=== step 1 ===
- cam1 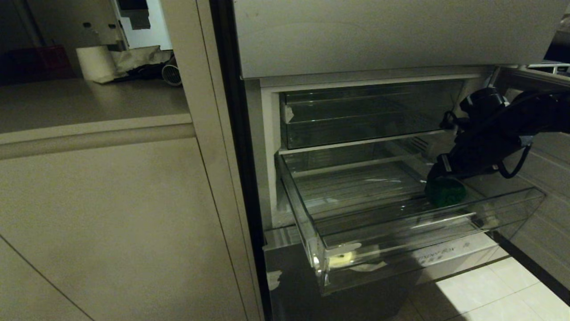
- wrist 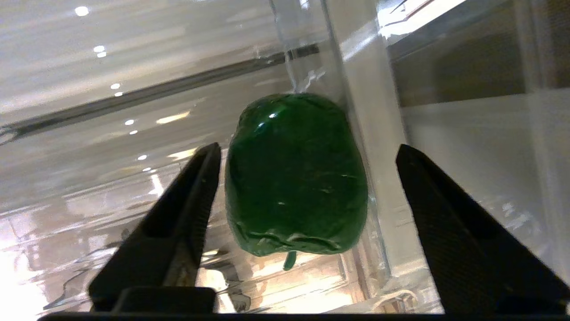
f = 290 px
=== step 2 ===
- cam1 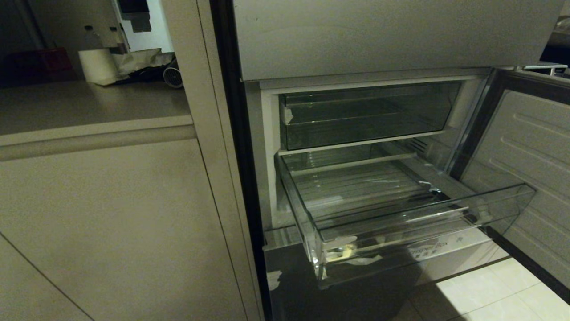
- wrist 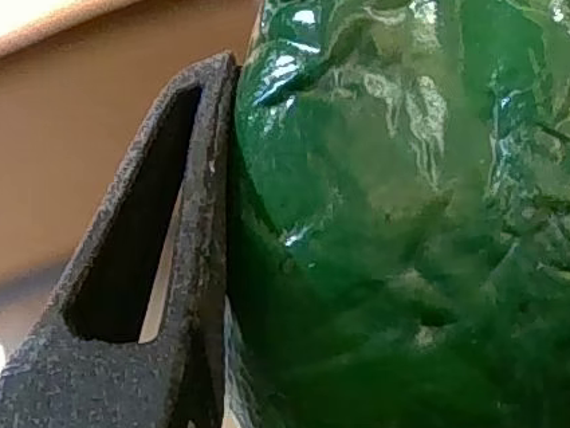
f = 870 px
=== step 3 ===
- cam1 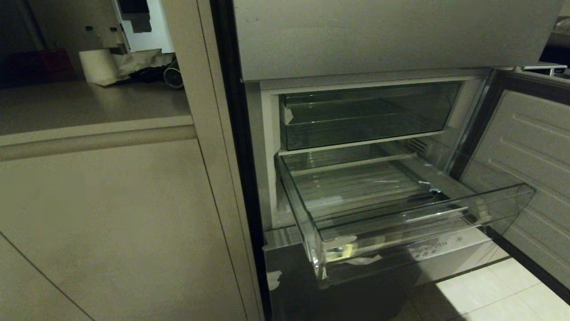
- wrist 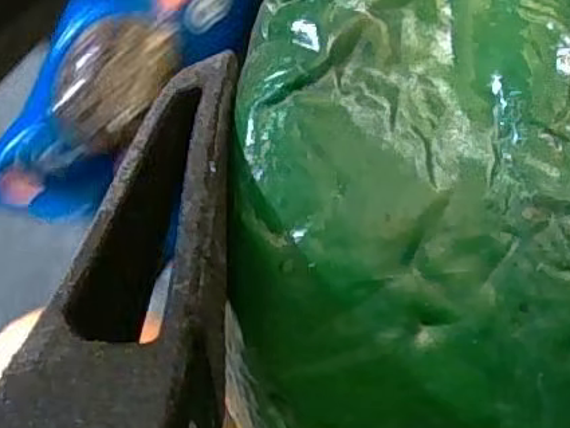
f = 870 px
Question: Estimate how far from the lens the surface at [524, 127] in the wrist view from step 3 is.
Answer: Roughly 9.6 centimetres

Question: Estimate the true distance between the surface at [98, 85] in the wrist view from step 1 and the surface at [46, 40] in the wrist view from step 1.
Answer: Roughly 4.6 centimetres

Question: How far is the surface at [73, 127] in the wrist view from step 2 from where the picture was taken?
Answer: Roughly 38.3 centimetres

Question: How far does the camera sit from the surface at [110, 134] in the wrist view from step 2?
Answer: Roughly 39.0 centimetres

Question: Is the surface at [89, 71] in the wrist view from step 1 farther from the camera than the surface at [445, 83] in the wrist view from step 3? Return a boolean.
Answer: True

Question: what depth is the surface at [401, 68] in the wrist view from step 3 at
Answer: Roughly 9.7 centimetres

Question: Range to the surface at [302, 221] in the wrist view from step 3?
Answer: Roughly 9.6 centimetres

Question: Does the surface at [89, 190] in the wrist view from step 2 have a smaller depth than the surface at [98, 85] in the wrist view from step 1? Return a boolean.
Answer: False

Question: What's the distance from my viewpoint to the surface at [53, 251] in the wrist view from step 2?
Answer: Roughly 43.2 centimetres

